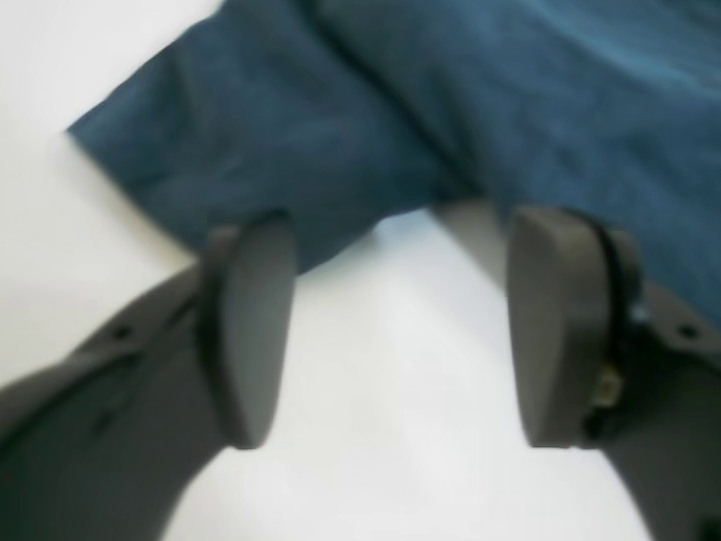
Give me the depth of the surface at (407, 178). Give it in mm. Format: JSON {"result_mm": 169}
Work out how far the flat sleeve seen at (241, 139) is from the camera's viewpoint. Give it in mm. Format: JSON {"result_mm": 171}
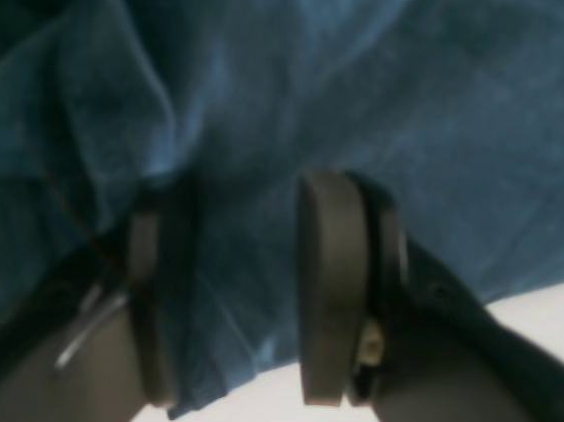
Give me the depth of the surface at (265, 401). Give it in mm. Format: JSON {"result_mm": 130}
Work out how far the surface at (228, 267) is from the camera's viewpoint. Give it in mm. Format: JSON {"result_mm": 112}
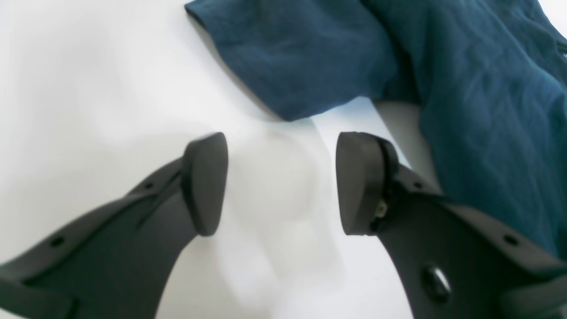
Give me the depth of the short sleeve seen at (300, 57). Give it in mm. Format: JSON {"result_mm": 120}
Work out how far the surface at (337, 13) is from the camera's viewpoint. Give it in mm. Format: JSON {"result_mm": 128}
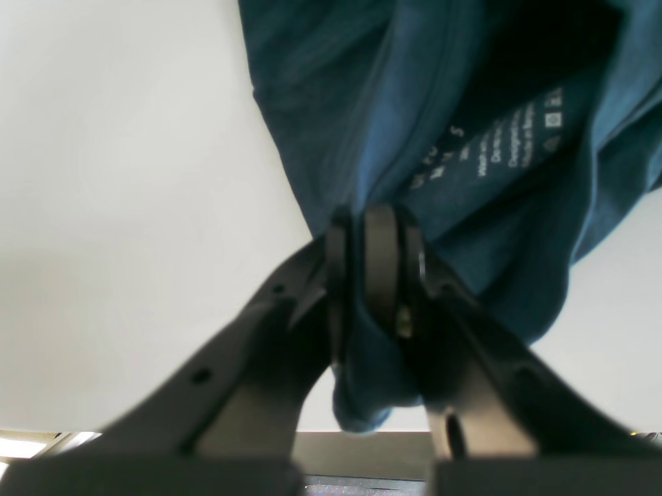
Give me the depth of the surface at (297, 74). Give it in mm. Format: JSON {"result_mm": 147}
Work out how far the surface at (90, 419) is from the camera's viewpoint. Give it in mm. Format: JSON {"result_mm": 232}
